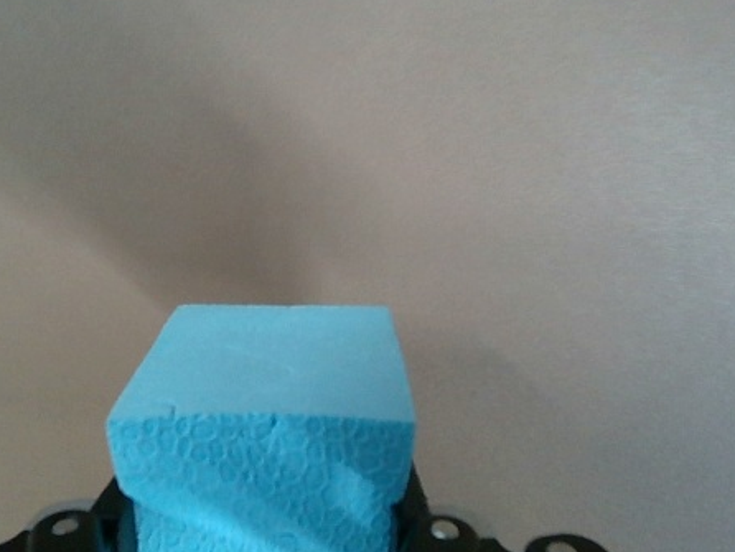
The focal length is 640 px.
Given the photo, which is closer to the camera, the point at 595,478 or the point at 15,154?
the point at 15,154

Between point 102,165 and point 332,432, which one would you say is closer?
point 332,432

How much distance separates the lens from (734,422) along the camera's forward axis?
262mm

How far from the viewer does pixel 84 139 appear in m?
0.251

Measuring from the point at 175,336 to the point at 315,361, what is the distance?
0.037 meters

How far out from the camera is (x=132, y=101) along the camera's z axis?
0.244 metres

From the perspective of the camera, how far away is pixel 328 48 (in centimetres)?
23.0

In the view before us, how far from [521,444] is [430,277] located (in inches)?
3.26

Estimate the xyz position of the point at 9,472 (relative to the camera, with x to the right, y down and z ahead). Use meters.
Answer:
(-0.185, 0.101, 0.317)

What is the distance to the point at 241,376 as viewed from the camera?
0.134 meters

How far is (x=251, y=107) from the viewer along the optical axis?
0.240 metres

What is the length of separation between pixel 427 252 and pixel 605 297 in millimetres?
69

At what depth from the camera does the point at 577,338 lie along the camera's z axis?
0.257 meters

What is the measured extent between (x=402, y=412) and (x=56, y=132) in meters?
0.204

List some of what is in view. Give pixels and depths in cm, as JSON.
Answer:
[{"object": "blue block", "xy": [269, 457], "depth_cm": 12.2}]

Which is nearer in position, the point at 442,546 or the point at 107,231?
the point at 442,546

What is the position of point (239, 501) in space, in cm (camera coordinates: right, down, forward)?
(-2.5, 4.4, 12.5)

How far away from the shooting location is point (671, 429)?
0.266m
